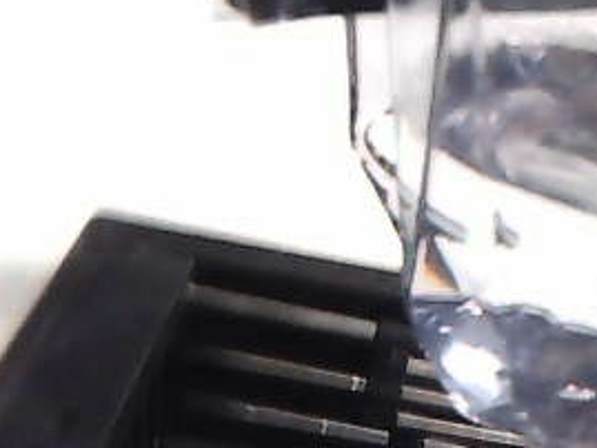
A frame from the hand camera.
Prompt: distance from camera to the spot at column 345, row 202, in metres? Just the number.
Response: 0.529

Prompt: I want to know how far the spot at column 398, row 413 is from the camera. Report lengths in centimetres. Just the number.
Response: 46.3

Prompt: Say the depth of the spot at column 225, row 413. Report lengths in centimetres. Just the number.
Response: 47.2

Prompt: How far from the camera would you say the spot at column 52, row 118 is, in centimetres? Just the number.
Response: 56.5

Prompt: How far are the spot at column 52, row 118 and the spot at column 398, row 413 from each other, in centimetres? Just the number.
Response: 24.4

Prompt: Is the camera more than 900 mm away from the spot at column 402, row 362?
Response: nope

